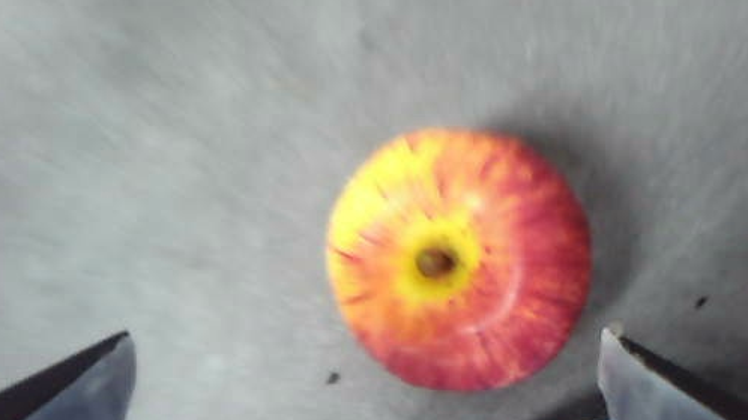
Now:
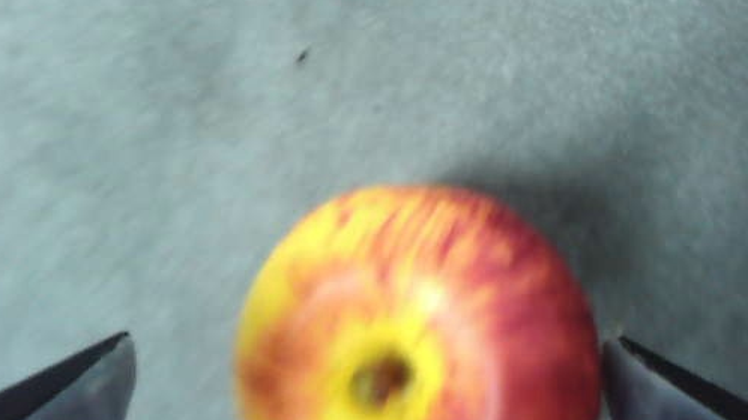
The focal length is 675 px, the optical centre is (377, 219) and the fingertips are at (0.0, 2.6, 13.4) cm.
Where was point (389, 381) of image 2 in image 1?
[442, 260]
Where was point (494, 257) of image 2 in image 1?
[519, 176]
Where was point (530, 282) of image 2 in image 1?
[544, 194]
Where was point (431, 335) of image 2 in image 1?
[474, 226]
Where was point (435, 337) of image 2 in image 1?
[476, 228]
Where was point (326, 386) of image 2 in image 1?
[399, 261]
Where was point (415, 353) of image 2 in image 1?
[462, 239]
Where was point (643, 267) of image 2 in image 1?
[631, 200]
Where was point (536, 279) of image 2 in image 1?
[548, 192]
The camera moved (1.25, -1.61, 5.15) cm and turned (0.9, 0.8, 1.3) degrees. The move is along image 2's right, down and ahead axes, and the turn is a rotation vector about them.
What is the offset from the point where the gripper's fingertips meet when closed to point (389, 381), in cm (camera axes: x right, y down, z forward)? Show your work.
Same point in image 1: (442, 260)
Lens distortion: small
Without the rotation = (442, 260) rotated by (-0.9, -0.8, -1.3) degrees = (434, 269)
Shift in y = 269 - 381 = -112 px
Pixels from centre = 269 - 219 = 50 px
Depth = (focal length × move down - pixels from centre × move ahead) / shift = (675 × (-1.61) - 50 × 5.15) / (-112) = (-1086.75 - 257.5) / (-112) = -1344.25 / (-112) = 12.0 cm
Right of the camera = (x - centre x) × depth / focal length = (389 - 377) × 12.0 / 675 = 0.2 cm
Down from the camera = (y - centre y) × depth / focal length = (381 - 219) × 12.0 / 675 = 2.9 cm
Offset = (right, down, depth) - fingertips = (0.2, 2.9, 12.0) - (0.0, 2.6, 13.4) = (0.2, 0.3, -1.4) cm
Between the fingers? yes
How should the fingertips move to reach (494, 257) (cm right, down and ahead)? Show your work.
Same point in image 1: (519, 176)
Lens distortion: small
Without the rotation = (519, 176) rotated by (-0.9, -0.8, -1.3) degrees = (508, 184)
Shift in y = 184 - 257 = -73 px
Pixels from centre = 184 - 219 = -35 px
Depth = (focal length × move down - pixels from centre × move ahead) / shift = (675 × (-1.61) - (-35) × 5.15) / (-73) = (-1086.75 - (-180.25)) / (-73) = -906.5 / (-73) = 12.4 cm
Right of the camera = (x - centre x) × depth / focal length = (494 - 377) × 12.4 / 675 = 2.1 cm
Down from the camera = (y - centre y) × depth / focal length = (257 - 219) × 12.4 / 675 = 0.7 cm
Offset = (right, down, depth) - fingertips = (2.1, 0.7, 12.4) - (0.0, 2.6, 13.4) = (2.1, -1.9, -1.0) cm
Between the fingers? no
